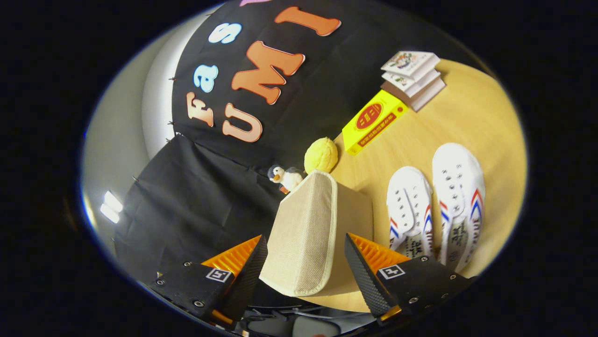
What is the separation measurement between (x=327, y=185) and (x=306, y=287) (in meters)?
0.166

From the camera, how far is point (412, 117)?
27.1cm

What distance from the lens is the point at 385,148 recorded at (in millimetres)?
323

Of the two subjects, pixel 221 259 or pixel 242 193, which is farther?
pixel 242 193

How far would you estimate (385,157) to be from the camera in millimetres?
311

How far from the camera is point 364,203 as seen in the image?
25.3cm

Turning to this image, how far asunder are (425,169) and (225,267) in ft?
0.984

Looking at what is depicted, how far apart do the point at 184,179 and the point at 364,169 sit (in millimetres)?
1138

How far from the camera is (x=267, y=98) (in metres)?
0.661

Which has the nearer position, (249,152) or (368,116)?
(368,116)

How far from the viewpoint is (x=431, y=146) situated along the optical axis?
0.202 meters

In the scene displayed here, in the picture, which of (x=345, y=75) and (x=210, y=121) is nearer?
(x=345, y=75)

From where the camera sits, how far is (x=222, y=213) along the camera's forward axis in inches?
35.11

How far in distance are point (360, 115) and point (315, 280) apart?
507 millimetres

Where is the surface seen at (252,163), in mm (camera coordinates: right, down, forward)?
(-381, -93, 1090)

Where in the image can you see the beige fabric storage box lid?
(303, 234)

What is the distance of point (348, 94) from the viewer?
22.02 inches

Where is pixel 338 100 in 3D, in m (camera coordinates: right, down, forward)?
(0.156, -0.375, 0.597)

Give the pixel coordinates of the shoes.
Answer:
[458,190]
